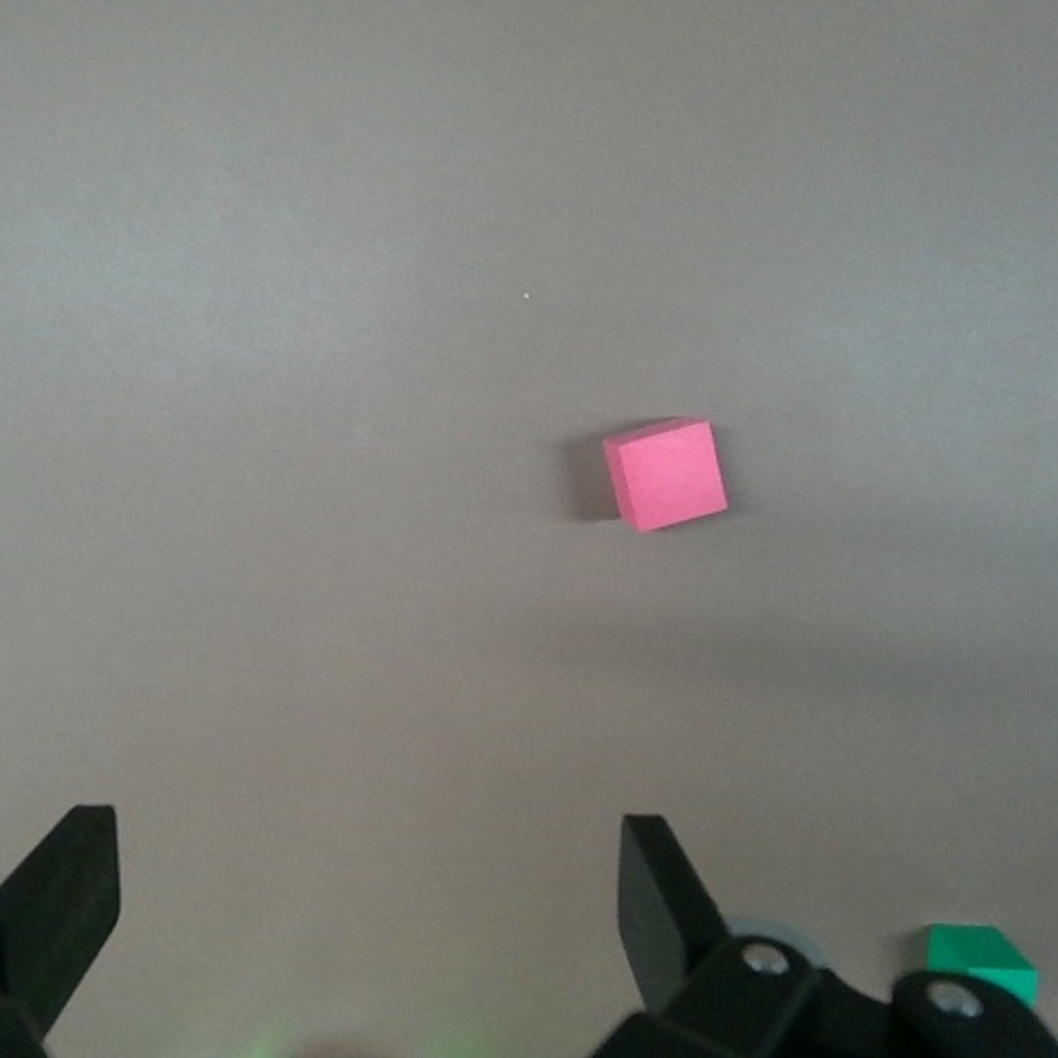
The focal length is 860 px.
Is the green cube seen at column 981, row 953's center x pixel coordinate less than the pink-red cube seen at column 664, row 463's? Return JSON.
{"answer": "no"}

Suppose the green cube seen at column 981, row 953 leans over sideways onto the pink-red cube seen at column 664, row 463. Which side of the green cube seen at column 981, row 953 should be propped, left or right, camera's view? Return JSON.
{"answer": "left"}

